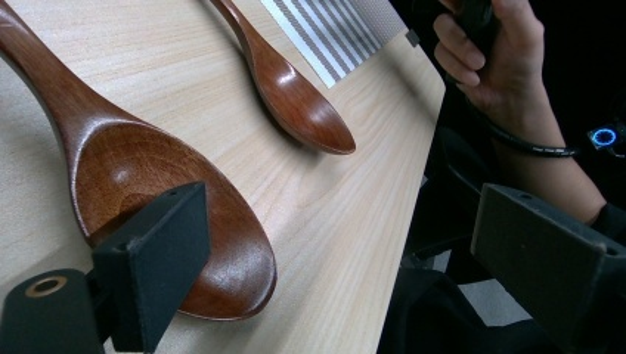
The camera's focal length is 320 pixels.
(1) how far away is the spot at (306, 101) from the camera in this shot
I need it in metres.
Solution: about 0.164 meters
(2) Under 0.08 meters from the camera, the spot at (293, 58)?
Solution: no
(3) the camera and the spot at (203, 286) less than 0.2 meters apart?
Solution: yes
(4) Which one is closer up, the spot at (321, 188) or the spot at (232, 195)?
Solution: the spot at (232, 195)
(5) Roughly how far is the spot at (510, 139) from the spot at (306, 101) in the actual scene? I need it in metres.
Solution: about 0.256 meters
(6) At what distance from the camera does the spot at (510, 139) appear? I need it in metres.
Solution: about 0.321 meters
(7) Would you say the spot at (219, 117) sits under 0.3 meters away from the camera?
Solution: yes
